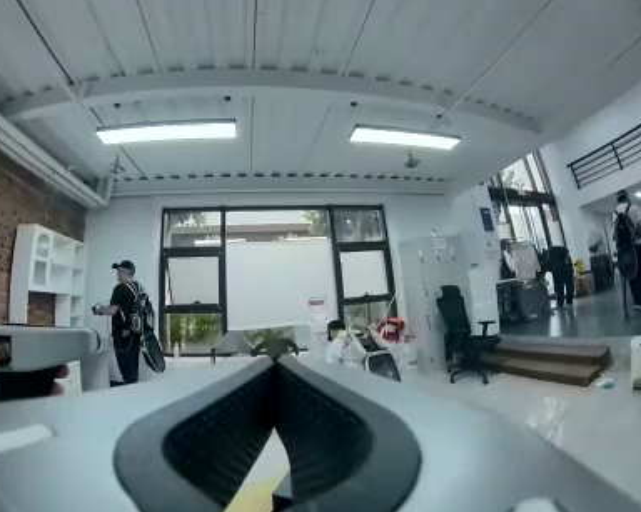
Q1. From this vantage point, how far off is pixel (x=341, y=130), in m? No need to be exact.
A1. I'd estimate 2.50 meters.

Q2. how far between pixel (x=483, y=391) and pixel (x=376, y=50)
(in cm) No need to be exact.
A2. I get 321 centimeters.

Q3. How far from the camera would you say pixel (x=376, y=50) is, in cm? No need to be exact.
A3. Depth: 152 centimeters.

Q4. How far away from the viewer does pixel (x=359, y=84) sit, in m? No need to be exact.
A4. Close to 1.75 meters.

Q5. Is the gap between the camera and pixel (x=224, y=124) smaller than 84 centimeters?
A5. no

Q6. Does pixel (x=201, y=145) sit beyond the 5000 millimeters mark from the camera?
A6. no

